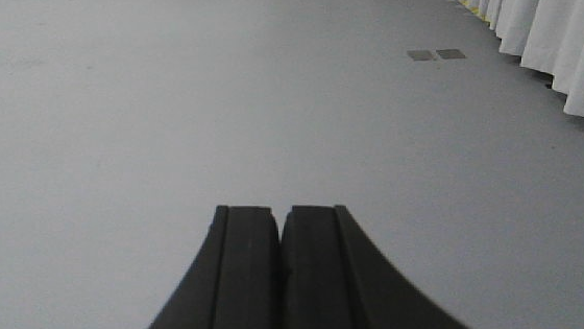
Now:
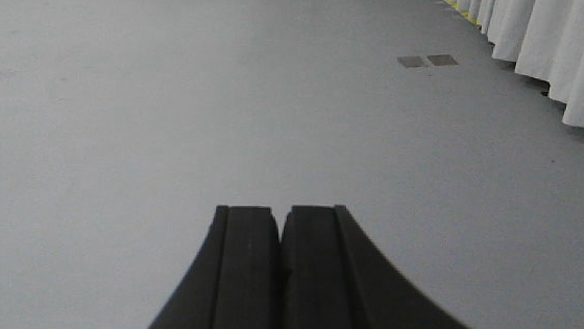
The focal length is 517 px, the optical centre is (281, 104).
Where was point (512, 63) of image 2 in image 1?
[518, 57]
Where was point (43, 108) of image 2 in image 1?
[69, 93]
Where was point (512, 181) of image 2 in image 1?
[512, 166]
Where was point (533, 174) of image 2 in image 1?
[532, 160]
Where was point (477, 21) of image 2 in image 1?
[485, 17]
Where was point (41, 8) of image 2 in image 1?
[66, 3]
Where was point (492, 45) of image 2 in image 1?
[500, 40]
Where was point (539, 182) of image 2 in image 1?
[538, 167]
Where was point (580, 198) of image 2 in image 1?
[576, 183]
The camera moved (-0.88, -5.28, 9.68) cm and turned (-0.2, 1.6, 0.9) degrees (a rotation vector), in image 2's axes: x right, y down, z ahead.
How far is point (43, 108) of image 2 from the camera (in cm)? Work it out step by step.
In image 1: (69, 93)
Lens distortion: small
Corrected for the turn = (69, 93) rotated by (0.2, -1.6, -0.9) degrees = (52, 95)
Disparity in y = 95 - 108 = -13 px
Pixels from centre = 95 - 104 = -9 px
Depth = (focal length * move down - pixels from centre * move ahead) / disparity = (517 * (-5.28) - (-9) * 9.68) / (-13) = (-2729.76 - (-87.12)) / (-13) = -2642.64 / (-13) = 203.3 cm
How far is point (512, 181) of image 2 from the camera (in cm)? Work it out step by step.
In image 1: (512, 166)
Lens distortion: small
Corrected for the turn = (512, 166) rotated by (0.2, -1.6, -0.9) degrees = (496, 160)
Disparity in y = 160 - 181 = -21 px
Pixels from centre = 160 - 104 = 56 px
Depth = (focal length * move down - pixels from centre * move ahead) / disparity = (517 * (-5.28) - 56 * 9.68) / (-21) = (-2729.76 - 542.08) / (-21) = -3271.84 / (-21) = 155.8 cm
